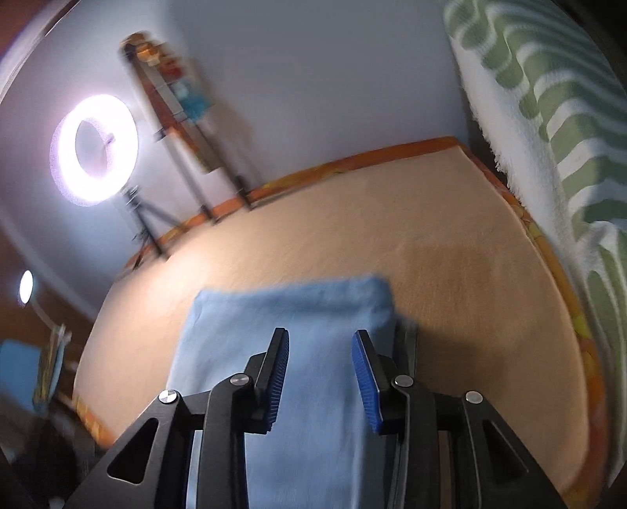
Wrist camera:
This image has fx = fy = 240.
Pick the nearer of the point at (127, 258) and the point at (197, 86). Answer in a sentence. The point at (197, 86) sits closer.
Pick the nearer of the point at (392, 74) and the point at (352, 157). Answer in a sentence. The point at (392, 74) sits closer.
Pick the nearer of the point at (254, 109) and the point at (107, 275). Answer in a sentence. The point at (254, 109) sits closer.
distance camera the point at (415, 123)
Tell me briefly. 415 millimetres or so.
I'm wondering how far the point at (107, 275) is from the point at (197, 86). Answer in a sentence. It's about 1011 millimetres.
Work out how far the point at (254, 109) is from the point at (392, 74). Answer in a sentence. They're about 288 millimetres apart.
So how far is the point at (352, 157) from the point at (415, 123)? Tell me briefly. approx 160 millimetres
